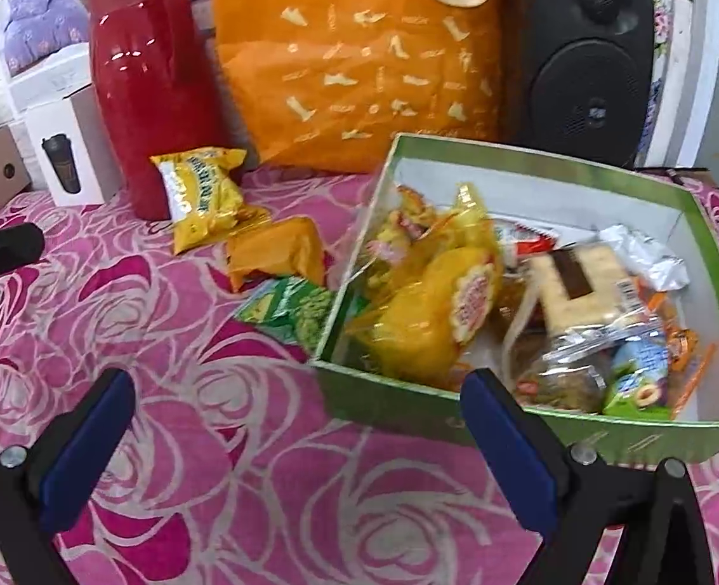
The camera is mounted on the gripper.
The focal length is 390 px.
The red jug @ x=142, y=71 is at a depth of 10.8 inches.
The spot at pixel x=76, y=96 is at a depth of 12.1 inches.
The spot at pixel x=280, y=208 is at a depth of 13.9 inches.
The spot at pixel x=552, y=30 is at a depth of 8.2 inches.
